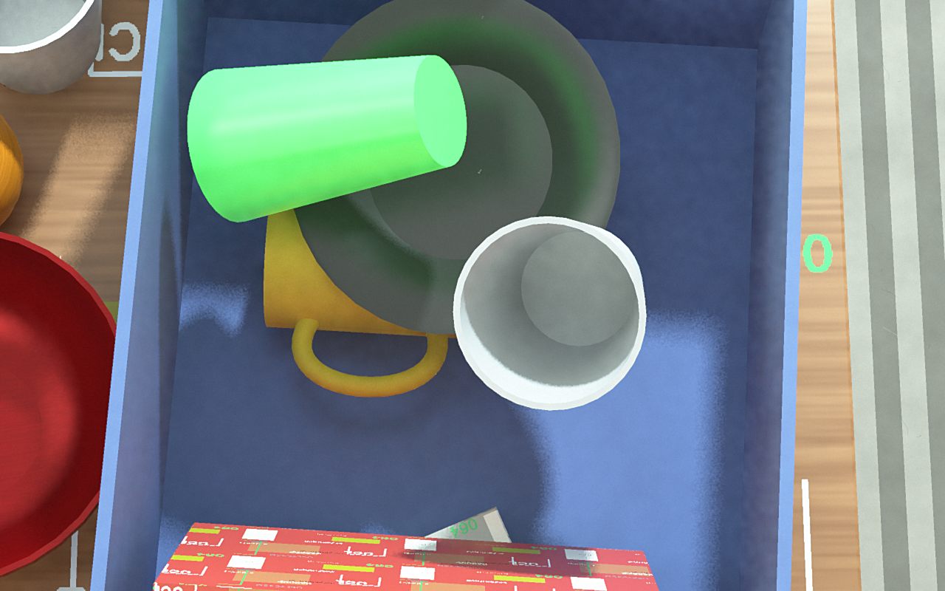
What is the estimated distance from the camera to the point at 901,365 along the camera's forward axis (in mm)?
2170

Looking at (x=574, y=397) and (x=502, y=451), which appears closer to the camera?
(x=574, y=397)

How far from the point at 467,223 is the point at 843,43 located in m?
1.06

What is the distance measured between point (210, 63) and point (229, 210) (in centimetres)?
16.8

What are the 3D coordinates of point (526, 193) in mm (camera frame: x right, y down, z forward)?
(25, -48, 1246)

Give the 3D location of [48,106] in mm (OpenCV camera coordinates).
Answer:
(-221, -98, 1366)

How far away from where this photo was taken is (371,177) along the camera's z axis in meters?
1.20

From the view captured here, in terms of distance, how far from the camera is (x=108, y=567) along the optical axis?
1.14 meters

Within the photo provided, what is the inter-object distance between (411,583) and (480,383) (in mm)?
199

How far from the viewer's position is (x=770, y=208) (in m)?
1.25

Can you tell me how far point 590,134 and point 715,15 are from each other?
14.1 centimetres

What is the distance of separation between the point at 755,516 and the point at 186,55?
0.36 m

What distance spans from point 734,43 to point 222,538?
37.9 cm

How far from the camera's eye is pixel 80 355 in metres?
1.31

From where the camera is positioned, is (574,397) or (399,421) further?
(399,421)

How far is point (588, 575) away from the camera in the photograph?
1.19 metres

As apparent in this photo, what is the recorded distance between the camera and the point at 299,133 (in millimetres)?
1191

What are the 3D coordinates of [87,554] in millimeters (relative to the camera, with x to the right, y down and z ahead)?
(-191, 128, 1303)

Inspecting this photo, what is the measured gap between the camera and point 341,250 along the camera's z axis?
4.144ft

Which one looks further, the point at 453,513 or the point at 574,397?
the point at 453,513

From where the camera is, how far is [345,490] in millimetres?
1309
